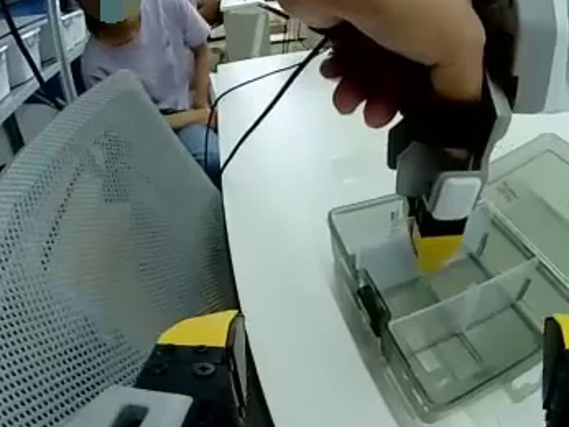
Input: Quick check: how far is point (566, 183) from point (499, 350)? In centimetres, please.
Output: 15.9 centimetres.
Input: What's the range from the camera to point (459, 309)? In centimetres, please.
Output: 18.8 centimetres.
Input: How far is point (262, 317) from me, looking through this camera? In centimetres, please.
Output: 25.2 centimetres.
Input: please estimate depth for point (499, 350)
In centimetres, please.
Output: 19.1 centimetres.
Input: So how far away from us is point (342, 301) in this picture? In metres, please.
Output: 0.253 metres.
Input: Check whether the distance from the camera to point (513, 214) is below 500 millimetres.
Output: Yes.
